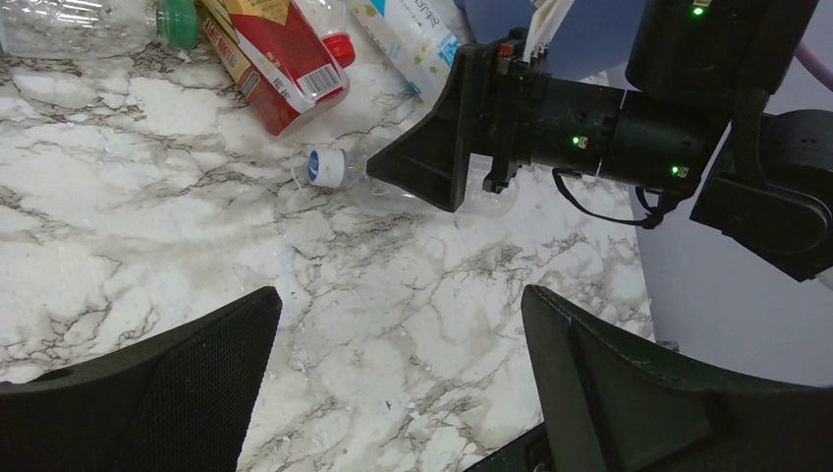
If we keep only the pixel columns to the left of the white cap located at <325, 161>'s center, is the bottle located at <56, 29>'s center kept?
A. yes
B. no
A. yes
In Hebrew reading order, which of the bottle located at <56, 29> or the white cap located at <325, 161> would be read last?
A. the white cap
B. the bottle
B. the bottle
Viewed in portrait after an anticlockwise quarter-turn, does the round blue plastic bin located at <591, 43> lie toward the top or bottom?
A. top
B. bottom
A. top
